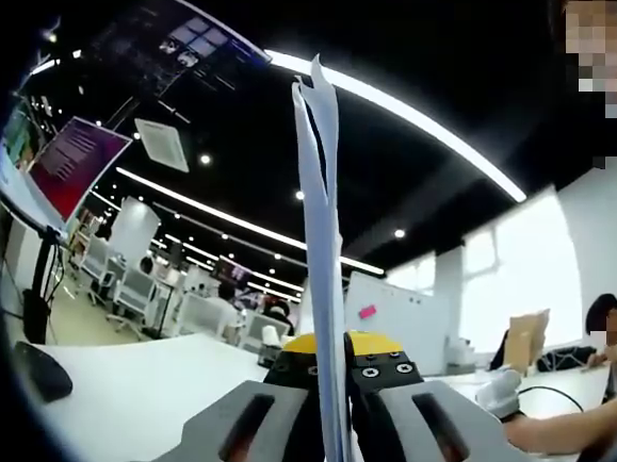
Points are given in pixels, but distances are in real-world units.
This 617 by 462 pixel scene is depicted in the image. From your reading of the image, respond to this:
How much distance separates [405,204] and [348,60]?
206.9cm

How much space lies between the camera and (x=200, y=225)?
537.2 centimetres

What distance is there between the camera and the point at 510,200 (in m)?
2.06

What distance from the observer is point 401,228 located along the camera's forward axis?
340.4cm

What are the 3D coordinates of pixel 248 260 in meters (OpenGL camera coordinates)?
(-1.405, -0.681, -5.111)

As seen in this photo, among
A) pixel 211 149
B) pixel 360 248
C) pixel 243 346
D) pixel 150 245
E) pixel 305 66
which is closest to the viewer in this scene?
pixel 305 66

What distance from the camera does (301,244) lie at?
4473 mm

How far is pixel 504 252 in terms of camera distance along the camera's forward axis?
2.02 m

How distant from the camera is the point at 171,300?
289.0 cm

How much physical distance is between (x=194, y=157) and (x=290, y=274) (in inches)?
125.07

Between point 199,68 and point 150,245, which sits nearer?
point 199,68

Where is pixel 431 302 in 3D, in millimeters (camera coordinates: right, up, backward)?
(866, -530, -1385)

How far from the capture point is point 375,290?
51.65 inches

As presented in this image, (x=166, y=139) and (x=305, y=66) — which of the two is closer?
(x=305, y=66)

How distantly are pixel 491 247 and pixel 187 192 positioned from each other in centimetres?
538.9

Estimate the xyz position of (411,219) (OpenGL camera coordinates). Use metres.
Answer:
(1.550, 0.166, -3.128)

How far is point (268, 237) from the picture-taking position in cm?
495.4

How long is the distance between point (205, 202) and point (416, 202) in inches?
152.44

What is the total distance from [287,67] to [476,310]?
3.36 meters

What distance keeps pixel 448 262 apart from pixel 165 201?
6347mm

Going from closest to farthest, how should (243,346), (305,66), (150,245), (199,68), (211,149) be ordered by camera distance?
(199,68), (305,66), (243,346), (211,149), (150,245)

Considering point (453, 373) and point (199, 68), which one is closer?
point (199, 68)

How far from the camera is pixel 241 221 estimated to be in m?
4.29
